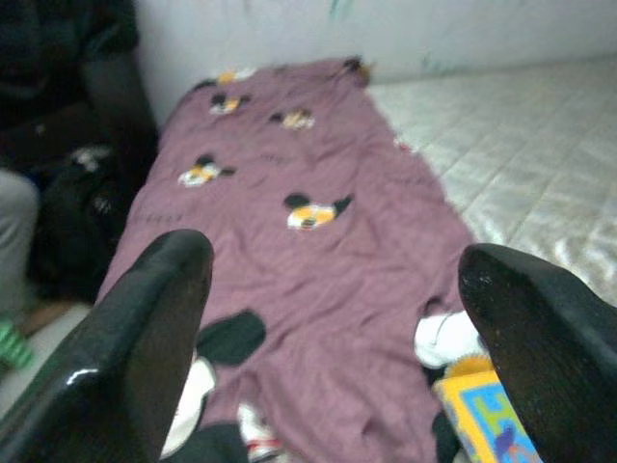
- camera range to the blanket at x=288, y=251: 0.638 meters
- pixel x=528, y=120 depth (from camera): 1.017 meters
- further back: pixel x=235, y=396 or pixel x=308, y=407: pixel x=235, y=396
